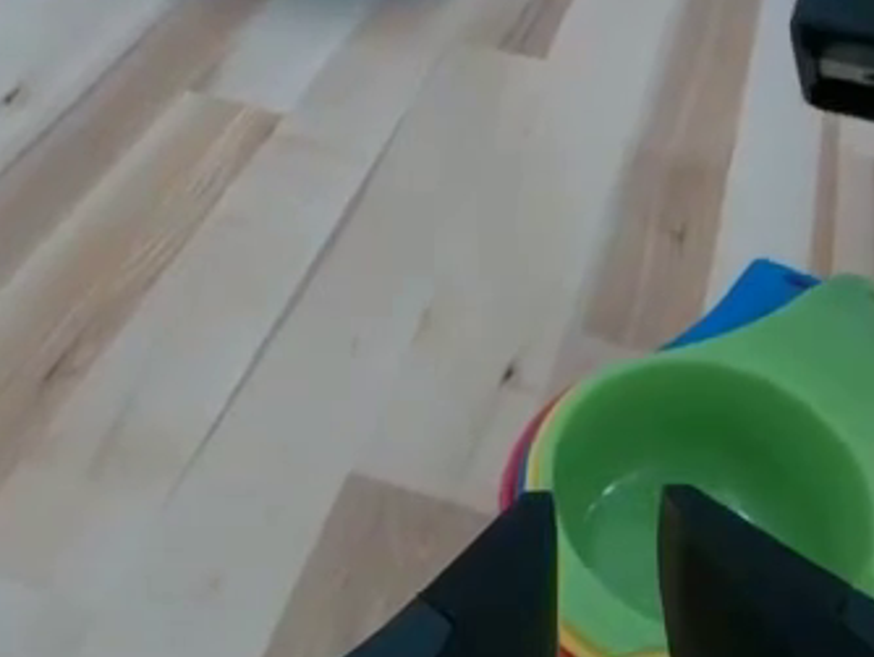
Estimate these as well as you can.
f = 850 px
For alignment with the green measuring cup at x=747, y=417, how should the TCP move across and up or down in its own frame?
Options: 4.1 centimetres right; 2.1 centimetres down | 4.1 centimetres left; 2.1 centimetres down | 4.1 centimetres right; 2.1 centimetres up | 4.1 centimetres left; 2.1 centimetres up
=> 4.1 centimetres right; 2.1 centimetres down
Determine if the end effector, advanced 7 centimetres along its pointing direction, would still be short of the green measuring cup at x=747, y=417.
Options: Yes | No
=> Yes
